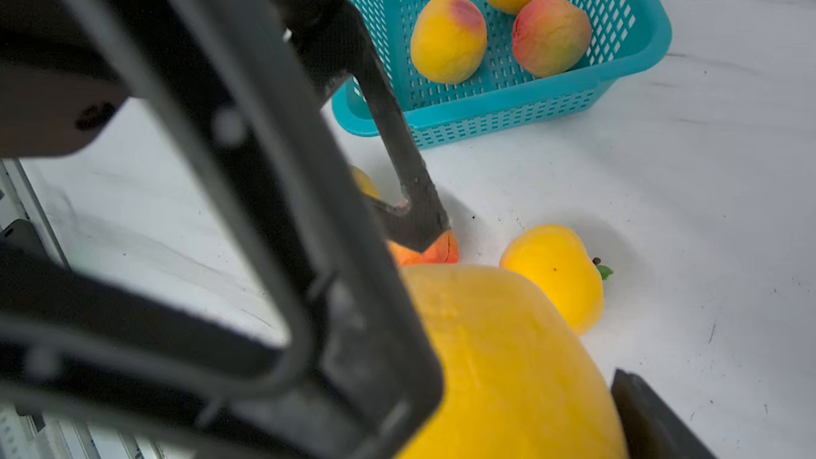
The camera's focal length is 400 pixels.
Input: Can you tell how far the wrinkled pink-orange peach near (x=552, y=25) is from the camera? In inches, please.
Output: 14.0
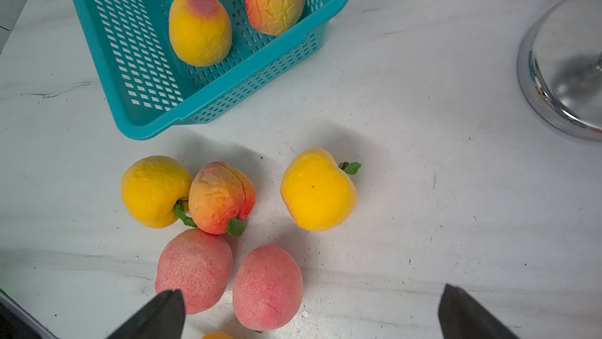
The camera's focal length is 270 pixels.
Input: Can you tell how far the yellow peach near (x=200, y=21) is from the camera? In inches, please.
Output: 12.0
